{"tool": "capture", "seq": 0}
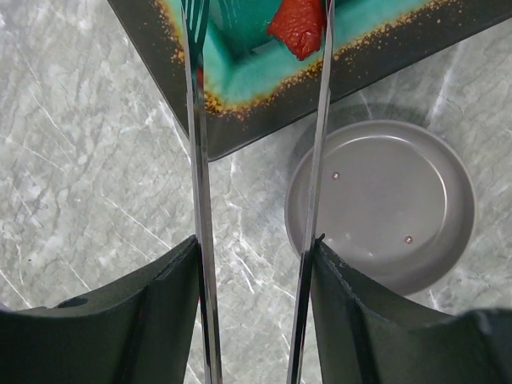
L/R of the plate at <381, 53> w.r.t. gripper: right
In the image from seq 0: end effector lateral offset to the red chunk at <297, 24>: right 1.9 cm
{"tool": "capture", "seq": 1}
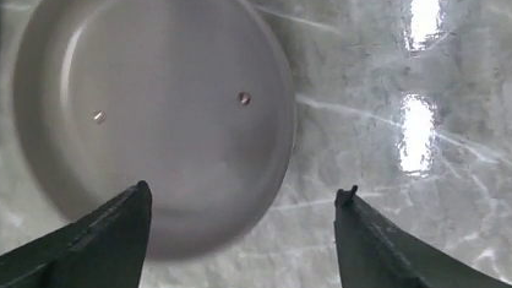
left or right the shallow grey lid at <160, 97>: left
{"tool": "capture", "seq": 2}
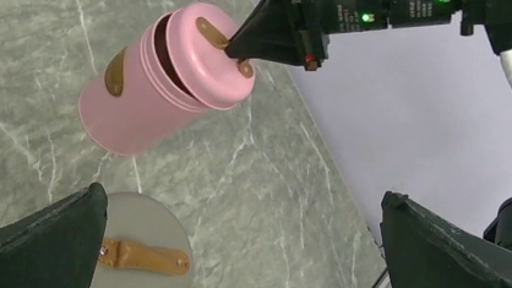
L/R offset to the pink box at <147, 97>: left 11.0 cm
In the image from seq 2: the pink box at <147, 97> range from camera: 47.3 cm
